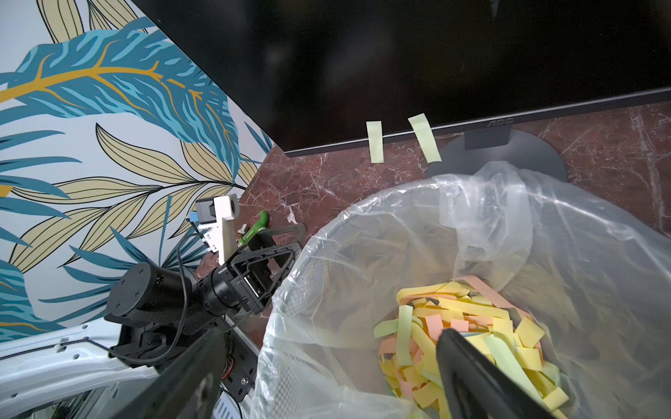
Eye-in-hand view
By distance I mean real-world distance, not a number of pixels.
How far are the spot at (346, 322) and the spot at (120, 25) from each other? Use a full sentence.
The estimated distance from the spot at (120, 25) to the spot at (346, 322) is 67.4 cm.
Next: the spot at (502, 144) or the spot at (120, 25), which is closer to the camera? Use a full sentence.
Weighing the spot at (502, 144) against the spot at (120, 25) for camera distance, the nearer is the spot at (502, 144).
Report the depth value at the spot at (257, 45). Use a full sentence.
The distance between the lens and the spot at (257, 45) is 23.9 cm.
Which is closer to where the photo was taken from, the spot at (478, 280) or the spot at (328, 166)? Use a full sentence.
Of the spot at (478, 280) and the spot at (328, 166), the camera is closer to the spot at (478, 280).
Can you tell how far the spot at (326, 261) is from the camera? Use a full sentence.
The spot at (326, 261) is at a depth of 19.4 cm.
